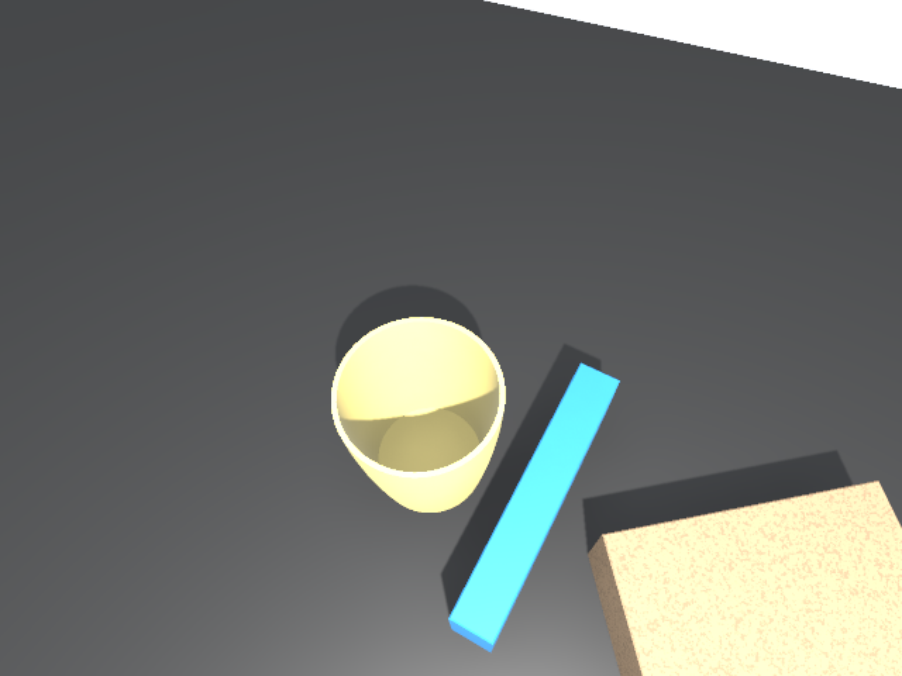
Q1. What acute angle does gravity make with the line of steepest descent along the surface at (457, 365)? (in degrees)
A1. 5

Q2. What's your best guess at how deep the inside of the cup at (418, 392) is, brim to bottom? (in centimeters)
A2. 9

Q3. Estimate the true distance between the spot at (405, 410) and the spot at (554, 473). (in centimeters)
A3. 11

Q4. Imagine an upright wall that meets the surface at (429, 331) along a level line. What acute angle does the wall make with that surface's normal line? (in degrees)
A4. 88

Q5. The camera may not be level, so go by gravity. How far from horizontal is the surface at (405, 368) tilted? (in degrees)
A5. 85

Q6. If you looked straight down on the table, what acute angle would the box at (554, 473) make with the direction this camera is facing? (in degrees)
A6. 33

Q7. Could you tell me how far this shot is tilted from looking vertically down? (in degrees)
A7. 28

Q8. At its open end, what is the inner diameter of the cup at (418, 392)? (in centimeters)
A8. 8

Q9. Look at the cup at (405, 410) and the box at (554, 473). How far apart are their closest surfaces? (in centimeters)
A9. 2

